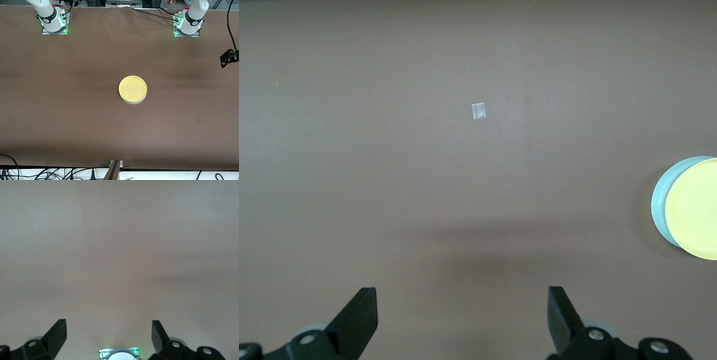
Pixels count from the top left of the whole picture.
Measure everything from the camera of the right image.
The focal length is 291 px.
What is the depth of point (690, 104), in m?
0.53
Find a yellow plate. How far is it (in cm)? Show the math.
Pixel: (698, 215)
Opposite edges: (690, 167), (690, 253)
Size in pixels = 253 − 167 = 86 px
Actual size ≈ 15.3 cm
Distance from the camera = focal length × actual size / size in pixels = 291 × 15.3 / 86 = 51.8 cm
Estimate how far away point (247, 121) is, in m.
0.60
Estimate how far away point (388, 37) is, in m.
0.56
